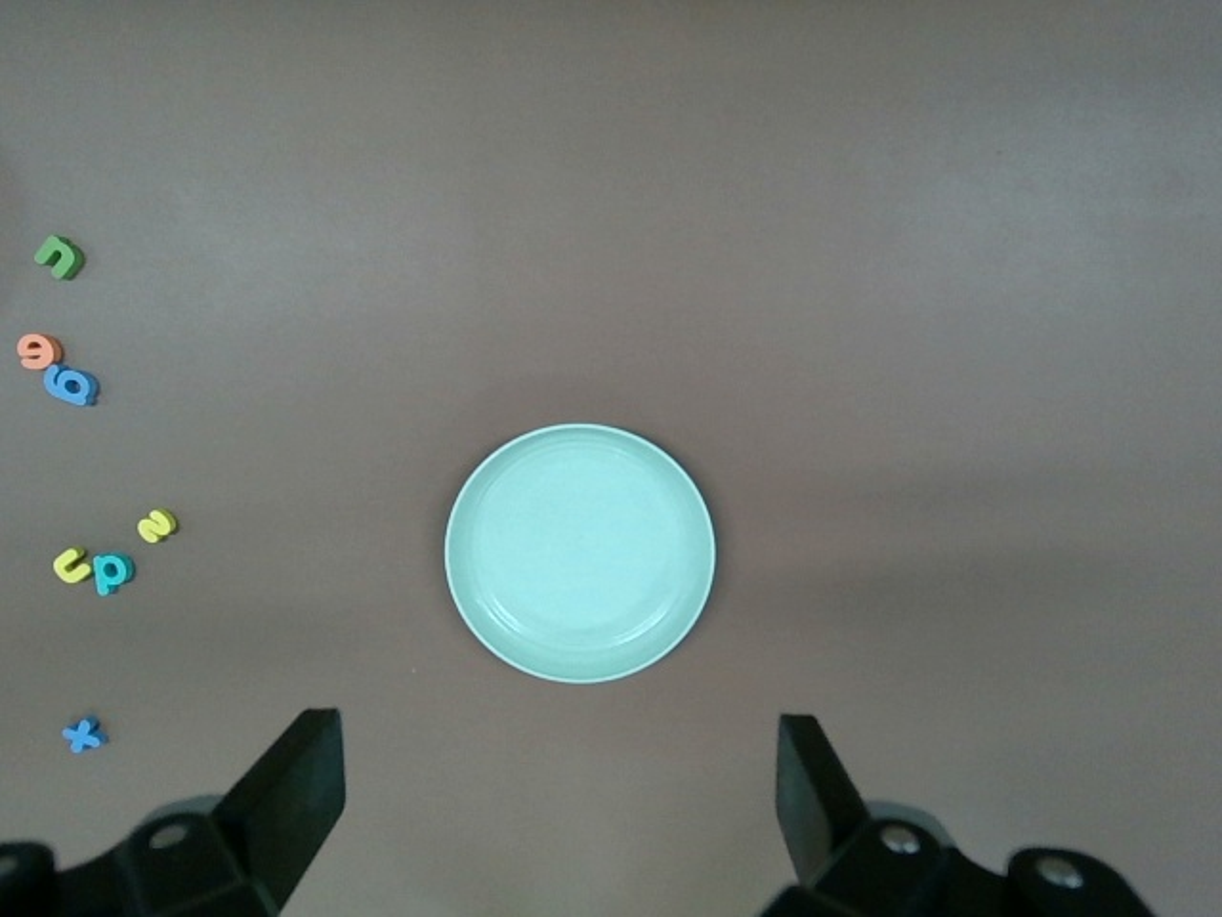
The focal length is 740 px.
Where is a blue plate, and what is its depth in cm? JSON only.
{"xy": [579, 535], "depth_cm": 56.1}
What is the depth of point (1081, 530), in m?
0.566
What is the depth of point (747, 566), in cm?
57.1
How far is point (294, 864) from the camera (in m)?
0.128
